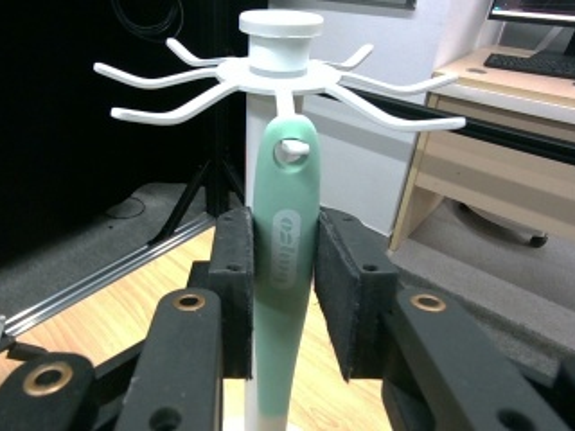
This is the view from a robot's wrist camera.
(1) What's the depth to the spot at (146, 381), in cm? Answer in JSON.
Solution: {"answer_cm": 5.0}
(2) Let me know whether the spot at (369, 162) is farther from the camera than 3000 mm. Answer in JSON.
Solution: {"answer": false}
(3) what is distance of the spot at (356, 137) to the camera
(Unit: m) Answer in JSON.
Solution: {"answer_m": 1.586}
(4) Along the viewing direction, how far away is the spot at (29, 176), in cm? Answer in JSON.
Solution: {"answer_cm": 131.2}
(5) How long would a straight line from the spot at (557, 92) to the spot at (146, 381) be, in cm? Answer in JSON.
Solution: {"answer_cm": 141.1}
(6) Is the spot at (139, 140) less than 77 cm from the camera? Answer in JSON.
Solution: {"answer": false}
